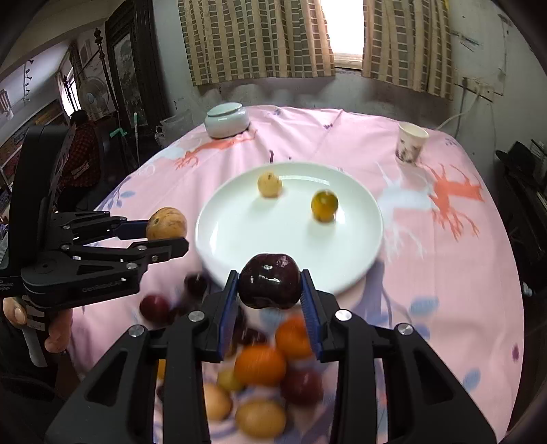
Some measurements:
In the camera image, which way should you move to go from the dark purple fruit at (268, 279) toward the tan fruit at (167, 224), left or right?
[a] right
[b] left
b
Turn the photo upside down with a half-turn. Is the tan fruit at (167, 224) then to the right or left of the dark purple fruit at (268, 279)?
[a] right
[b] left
a
